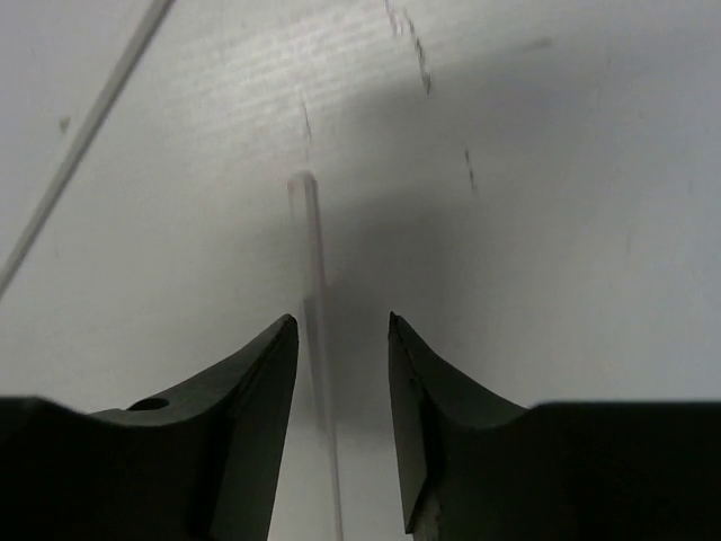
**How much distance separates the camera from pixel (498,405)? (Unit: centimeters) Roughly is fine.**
Around 8 cm.

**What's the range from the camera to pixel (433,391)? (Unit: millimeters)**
It's about 84 mm away.

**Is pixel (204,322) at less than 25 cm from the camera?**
yes

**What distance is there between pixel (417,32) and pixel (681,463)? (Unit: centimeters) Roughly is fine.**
Approximately 13 cm.

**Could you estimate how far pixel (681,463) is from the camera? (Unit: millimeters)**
32 mm, roughly.

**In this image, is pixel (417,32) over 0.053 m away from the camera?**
yes

